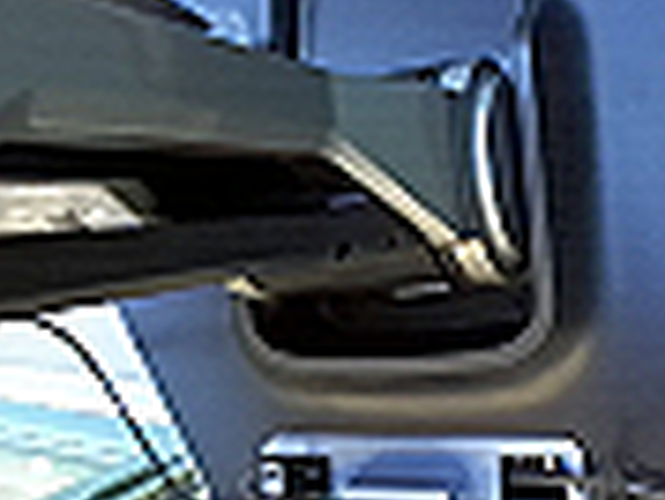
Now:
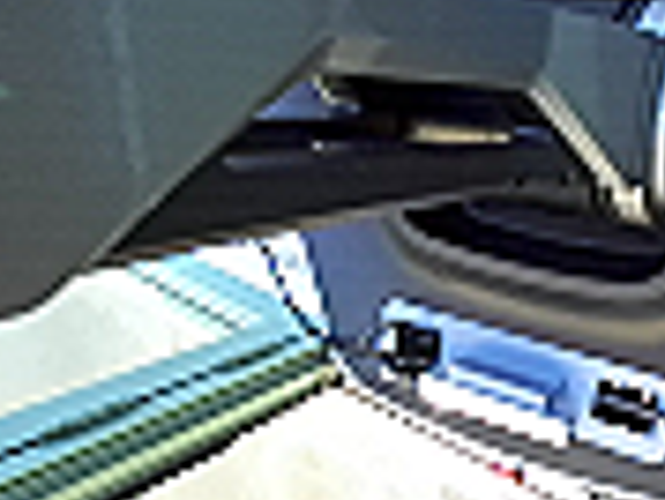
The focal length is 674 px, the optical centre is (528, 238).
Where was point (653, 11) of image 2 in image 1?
[450, 75]
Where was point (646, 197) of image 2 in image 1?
[489, 252]
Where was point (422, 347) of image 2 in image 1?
[311, 479]
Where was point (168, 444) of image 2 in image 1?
out of view
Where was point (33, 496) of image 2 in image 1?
out of view
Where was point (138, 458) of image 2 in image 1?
out of view
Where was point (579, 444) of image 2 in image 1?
out of view
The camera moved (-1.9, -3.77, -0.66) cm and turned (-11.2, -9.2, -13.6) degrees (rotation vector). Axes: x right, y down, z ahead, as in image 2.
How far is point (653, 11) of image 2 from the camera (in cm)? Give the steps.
Match in image 1: (450, 75)
Lens distortion: small
Without the rotation = (450, 75) rotated by (11.2, 9.2, 13.6) degrees = (616, -74)
Disparity in y = -74 − 11 = -85 px
Pixels from centre = -74 − 238 = -312 px
Depth = (focal length × move down − pixels from centre × move ahead) ÷ disparity = (674 × (-3.77) − (-312) × (-0.66)) ÷ (-85) = (-2540.98 − 205.92) ÷ (-85) = -2746.9 ÷ (-85) = 32.3 cm
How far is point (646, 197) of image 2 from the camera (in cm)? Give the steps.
Match in image 1: (489, 252)
Lens distortion: small
Without the rotation = (489, 252) rotated by (11.2, 9.2, 13.6) degrees = (611, 123)
Disparity in y = 123 − 197 = -74 px
Pixels from centre = 123 − 238 = -115 px
Depth = (focal length × move down − pixels from centre × move ahead) ÷ disparity = (674 × (-3.77) − (-115) × (-0.66)) ÷ (-74) = (-2540.98 − 75.9) ÷ (-74) = -2616.88 ÷ (-74) = 35.4 cm
